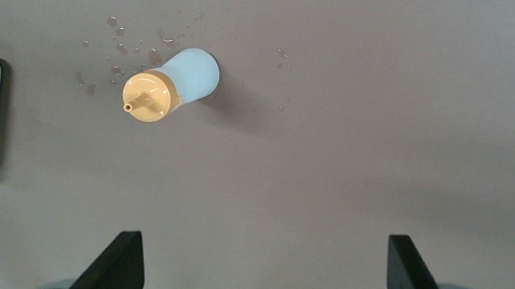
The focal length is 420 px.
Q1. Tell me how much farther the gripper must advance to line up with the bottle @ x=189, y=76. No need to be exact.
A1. 0.33 meters.

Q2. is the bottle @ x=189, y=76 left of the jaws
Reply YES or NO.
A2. YES.

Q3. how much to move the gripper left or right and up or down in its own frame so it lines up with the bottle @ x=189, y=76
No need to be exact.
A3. Left by 0.11 meters, up by 0.04 meters.

